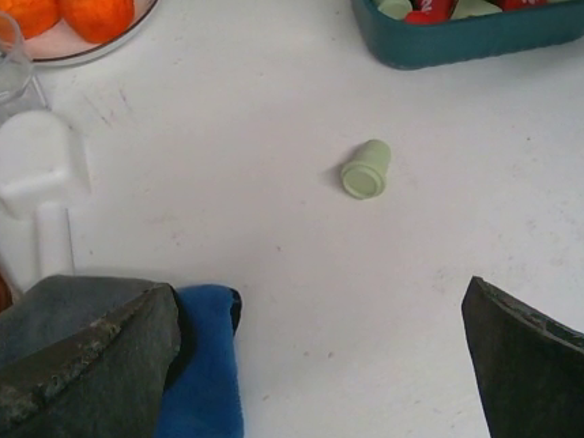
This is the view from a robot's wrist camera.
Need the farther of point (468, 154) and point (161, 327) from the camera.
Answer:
point (468, 154)
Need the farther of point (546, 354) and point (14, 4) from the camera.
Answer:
point (14, 4)
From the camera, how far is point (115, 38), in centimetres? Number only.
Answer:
50.3
